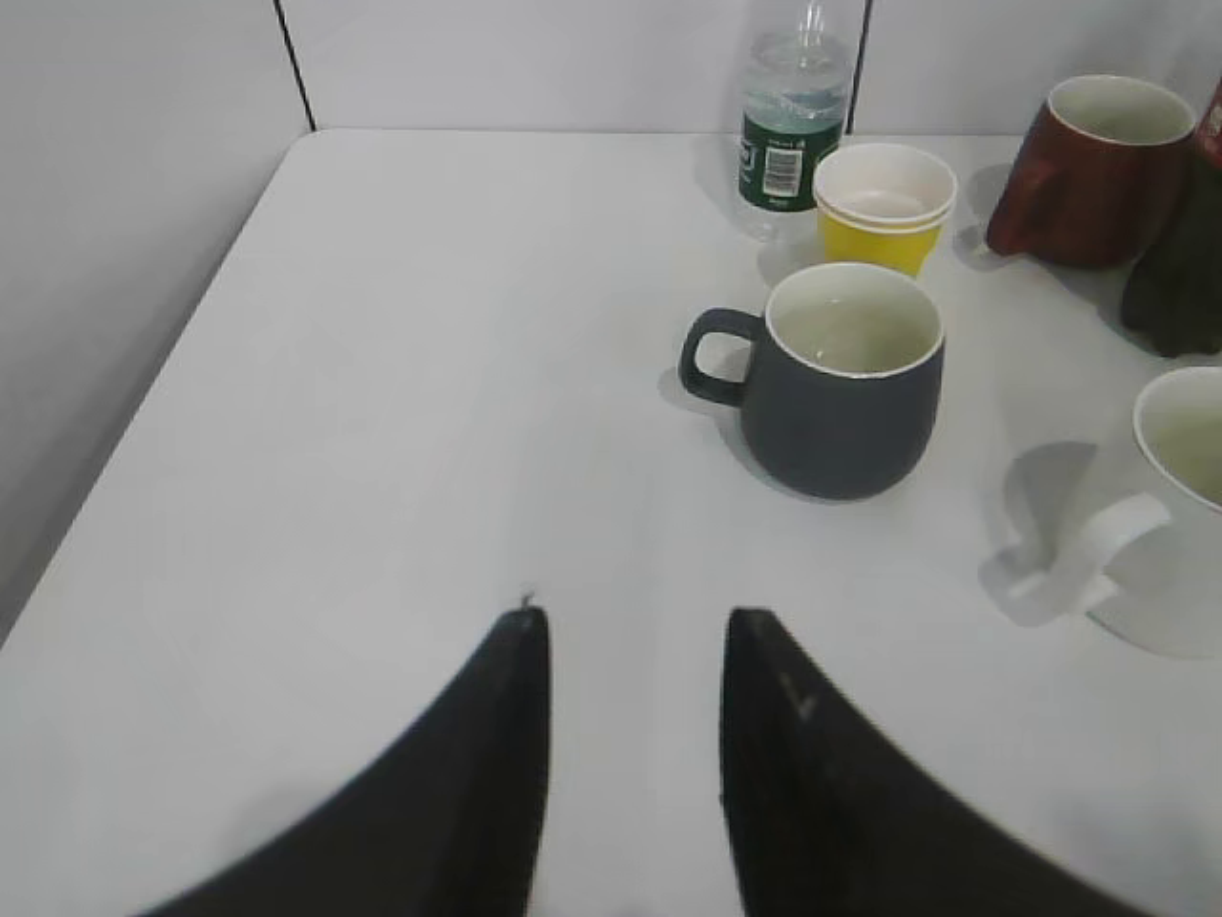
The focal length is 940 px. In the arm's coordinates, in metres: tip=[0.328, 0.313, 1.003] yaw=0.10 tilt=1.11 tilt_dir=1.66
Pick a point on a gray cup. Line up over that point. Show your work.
Gray cup: pixel (841, 383)
Spot straight below the gripper: below the picture
Gap right in the picture ≈ 0.091 m
Gap up in the picture ≈ 0.217 m
Picture right, in the arm's axes = (cos(yaw), sin(yaw)) = (cos(0.10), sin(0.10)) = (0.995, 0.100)
Picture up, in the arm's axes = (-sin(yaw), cos(yaw)) = (-0.100, 0.995)
Move = gap right × picture right + gap up × picture up = 0.091 × (0.995, 0.100) + 0.217 × (-0.100, 0.995) = (0.069, 0.225) m
Goal = tip + move = (0.328, 0.313) + (0.069, 0.225) = (0.397, 0.538) m
Length of the move = √(0.069² + 0.225²) = 0.235 m
Lined up to begin with (within 0.02 m)? 0.235 ≥ 0.02, so no
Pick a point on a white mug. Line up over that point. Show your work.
White mug: pixel (1165, 505)
Spot straight below the gripper: below the picture
Gap right in the picture ≈ 0.202 m
Gap up in the picture ≈ 0.161 m
Picture right, in the arm's axes = (cos(yaw), sin(yaw)) = (cos(0.10), sin(0.10)) = (0.995, 0.100)
Picture up, in the arm's axes = (-sin(yaw), cos(yaw)) = (-0.100, 0.995)
Move = gap right × picture right + gap up × picture up = 0.202 × (0.995, 0.100) + 0.161 × (-0.100, 0.995) = (0.185, 0.180) m
Goal = tip + move = (0.328, 0.313) + (0.185, 0.180) = (0.513, 0.493) m
Length of the move = √(0.185² + 0.180²) = 0.258 m
Lined up to begin with (within 0.02 m)? 0.258 ≥ 0.02, so no
